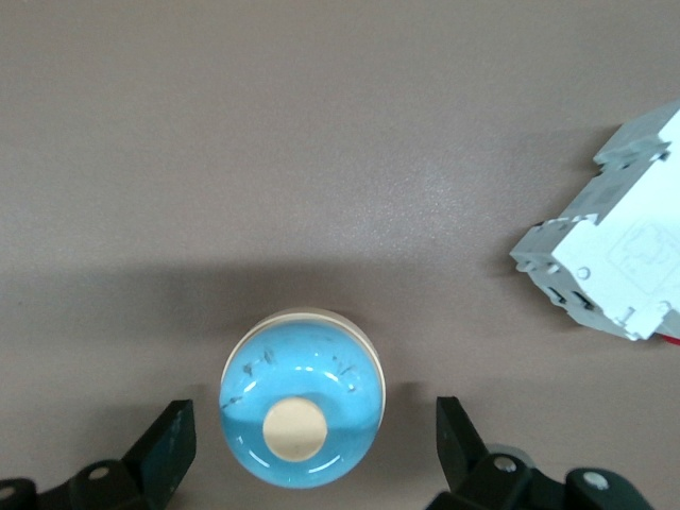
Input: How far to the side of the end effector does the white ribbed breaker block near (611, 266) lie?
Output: right 9.8 centimeters
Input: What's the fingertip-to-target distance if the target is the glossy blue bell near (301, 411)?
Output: roughly 4.0 centimeters
